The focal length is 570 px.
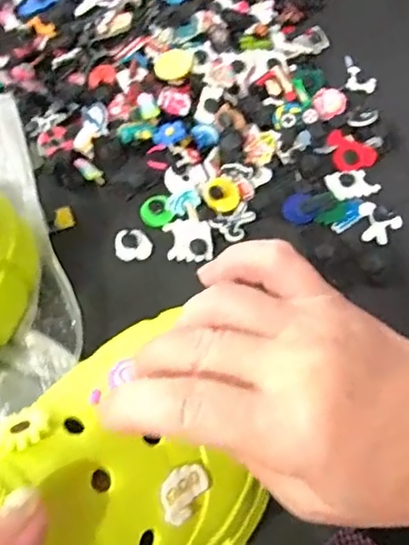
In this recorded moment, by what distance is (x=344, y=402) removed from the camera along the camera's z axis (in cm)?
18.7

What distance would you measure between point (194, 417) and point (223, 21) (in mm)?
384

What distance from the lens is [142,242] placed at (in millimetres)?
392

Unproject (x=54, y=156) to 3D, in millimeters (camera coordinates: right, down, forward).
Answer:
(-112, -87, 422)

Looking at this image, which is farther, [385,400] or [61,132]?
[61,132]

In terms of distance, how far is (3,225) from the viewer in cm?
32.2

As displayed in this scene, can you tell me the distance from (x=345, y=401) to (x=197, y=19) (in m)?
0.388

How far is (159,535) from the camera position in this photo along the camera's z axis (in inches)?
9.36

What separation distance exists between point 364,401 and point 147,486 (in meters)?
0.100

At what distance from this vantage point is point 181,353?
0.709 ft

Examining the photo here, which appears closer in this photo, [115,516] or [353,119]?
[115,516]

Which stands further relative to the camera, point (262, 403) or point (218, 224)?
point (218, 224)

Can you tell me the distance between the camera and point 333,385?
188 millimetres

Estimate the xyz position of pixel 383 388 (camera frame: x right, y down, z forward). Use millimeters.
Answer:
(60, 39, 195)

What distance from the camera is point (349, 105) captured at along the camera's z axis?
1.425 ft

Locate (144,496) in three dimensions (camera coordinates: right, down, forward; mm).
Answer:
(-24, 88, 238)

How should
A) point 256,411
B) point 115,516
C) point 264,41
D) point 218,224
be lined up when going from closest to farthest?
point 256,411
point 115,516
point 218,224
point 264,41

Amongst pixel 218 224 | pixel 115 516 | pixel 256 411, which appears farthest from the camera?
pixel 218 224

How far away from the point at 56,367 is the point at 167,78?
23.6 centimetres

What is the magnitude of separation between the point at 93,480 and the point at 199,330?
7.4 centimetres

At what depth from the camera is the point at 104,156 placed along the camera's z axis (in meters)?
0.423

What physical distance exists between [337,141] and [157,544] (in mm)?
293

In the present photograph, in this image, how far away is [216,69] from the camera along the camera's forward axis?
1.424 feet
